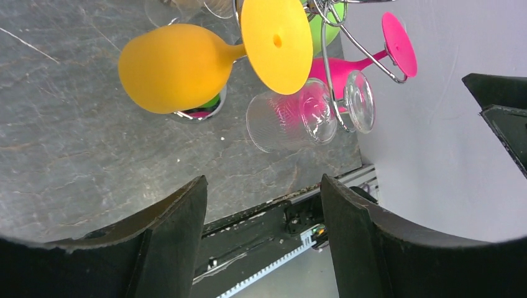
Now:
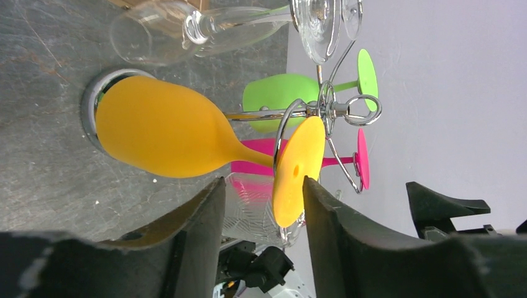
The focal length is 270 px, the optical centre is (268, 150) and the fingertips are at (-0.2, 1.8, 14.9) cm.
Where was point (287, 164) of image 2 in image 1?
[255, 30]
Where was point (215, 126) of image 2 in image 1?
[211, 42]
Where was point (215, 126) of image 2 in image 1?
[212, 41]
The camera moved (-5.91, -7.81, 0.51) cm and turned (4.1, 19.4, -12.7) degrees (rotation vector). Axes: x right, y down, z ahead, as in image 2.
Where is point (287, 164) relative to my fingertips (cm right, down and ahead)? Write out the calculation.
Match in image 1: (255, 30)
Lens distortion: small
Corrected for the turn = (255, 30) rotated by (-4.1, -19.4, 12.7) degrees = (187, 36)
Shift in y = 36 − 164 = -128 px
Pixels from centre = 36 − 150 = -114 px
Depth = (focal length × move down − pixels from centre × move ahead) / shift = (270 × (-7.81) − (-114) × 0.51) / (-128) = (-2108.7 − (-58.14)) / (-128) = -2050.56 / (-128) = 16.0 cm
Right of the camera = (x − centre x) × depth / focal length = (287 − 268) × 16.0 / 270 = 1.1 cm
Down from the camera = (y − centre y) × depth / focal length = (164 − 150) × 16.0 / 270 = 0.8 cm
Offset = (right, down, depth) − fingertips = (1.1, 0.8, 16.0) − (-0.2, 1.8, 14.9) = (1.3, -1.0, 1.1) cm
Between the fingers? maybe
